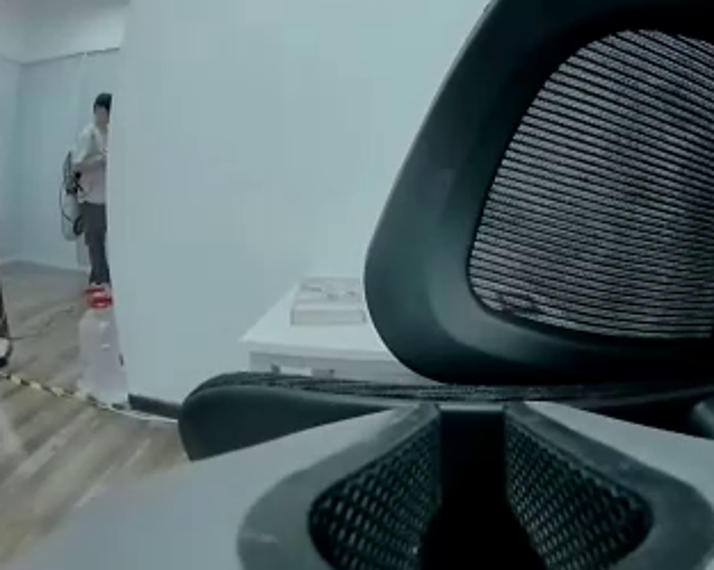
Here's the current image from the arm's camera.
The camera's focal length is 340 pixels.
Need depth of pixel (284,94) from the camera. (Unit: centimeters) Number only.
117.6
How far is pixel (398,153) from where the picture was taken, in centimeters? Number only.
118.5
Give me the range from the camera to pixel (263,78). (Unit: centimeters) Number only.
116.8
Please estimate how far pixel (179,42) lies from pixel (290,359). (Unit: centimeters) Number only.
127.8
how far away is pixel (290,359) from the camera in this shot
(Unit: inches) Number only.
30.4
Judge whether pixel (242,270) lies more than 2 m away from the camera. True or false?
False
